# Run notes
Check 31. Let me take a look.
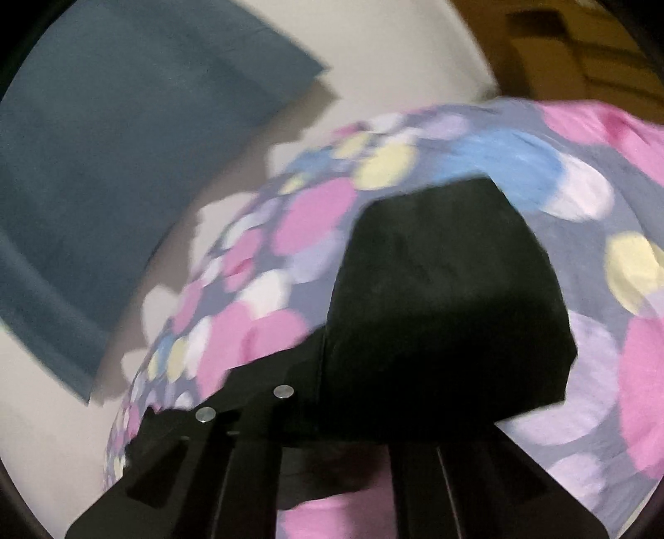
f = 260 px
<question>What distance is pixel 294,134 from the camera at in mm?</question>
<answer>747 mm.</answer>
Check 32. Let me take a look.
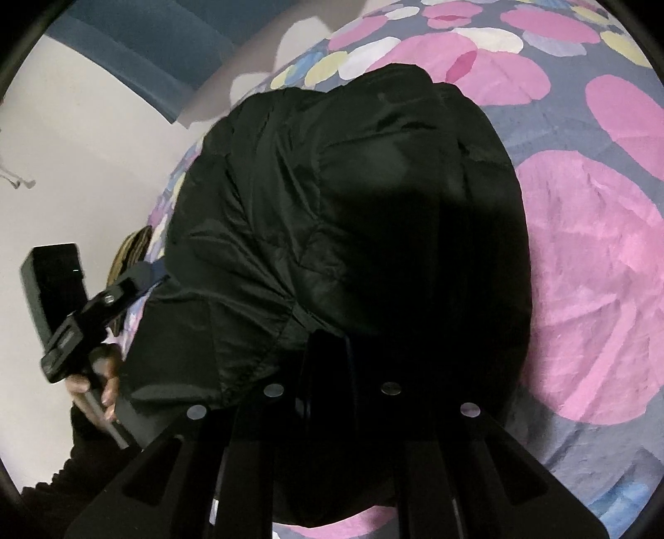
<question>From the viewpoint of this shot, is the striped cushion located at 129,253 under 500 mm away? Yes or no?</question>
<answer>No.</answer>
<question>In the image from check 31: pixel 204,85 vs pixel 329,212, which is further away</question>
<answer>Pixel 204,85.</answer>
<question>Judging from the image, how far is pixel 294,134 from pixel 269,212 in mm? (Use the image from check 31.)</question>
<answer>418 mm.</answer>
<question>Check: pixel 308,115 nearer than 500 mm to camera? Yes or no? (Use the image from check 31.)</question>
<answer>No.</answer>
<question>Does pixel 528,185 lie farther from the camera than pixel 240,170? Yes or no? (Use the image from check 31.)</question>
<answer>No.</answer>
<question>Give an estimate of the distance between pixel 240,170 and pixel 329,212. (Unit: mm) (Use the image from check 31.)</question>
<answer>528 mm.</answer>
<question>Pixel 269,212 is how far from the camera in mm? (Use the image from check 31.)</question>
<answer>511 mm.</answer>
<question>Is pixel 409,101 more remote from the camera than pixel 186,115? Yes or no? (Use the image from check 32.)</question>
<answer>No.</answer>
